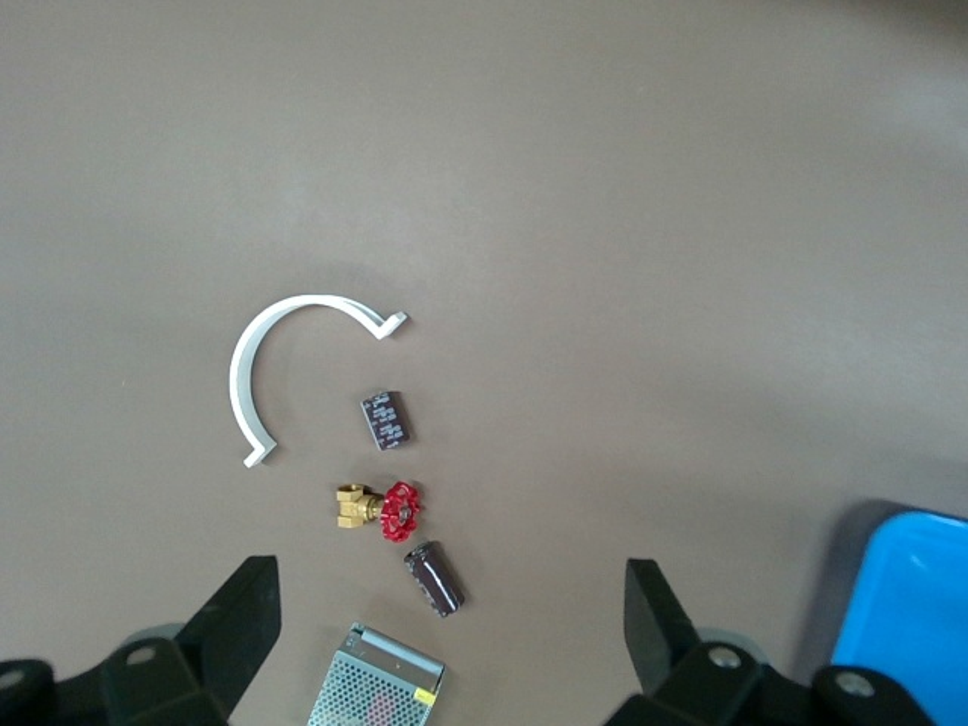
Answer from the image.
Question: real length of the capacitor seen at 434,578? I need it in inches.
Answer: About 2.6 in.

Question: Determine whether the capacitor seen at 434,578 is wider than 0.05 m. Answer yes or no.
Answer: No.

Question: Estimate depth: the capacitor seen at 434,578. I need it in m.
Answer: About 0.523 m.

